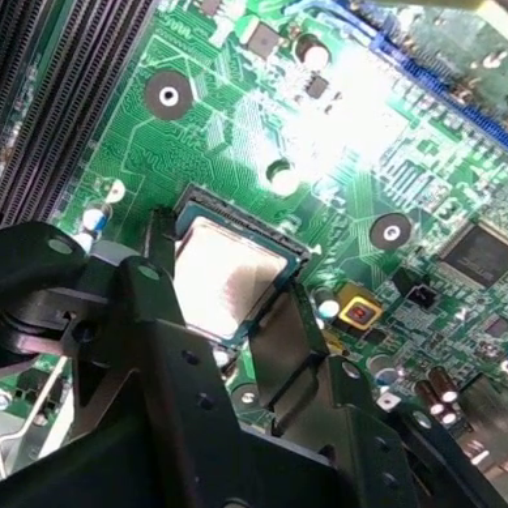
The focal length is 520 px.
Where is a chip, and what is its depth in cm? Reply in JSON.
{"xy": [479, 255], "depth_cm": 15.4}
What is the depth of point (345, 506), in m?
0.082
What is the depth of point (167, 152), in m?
0.138
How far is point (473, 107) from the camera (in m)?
0.116
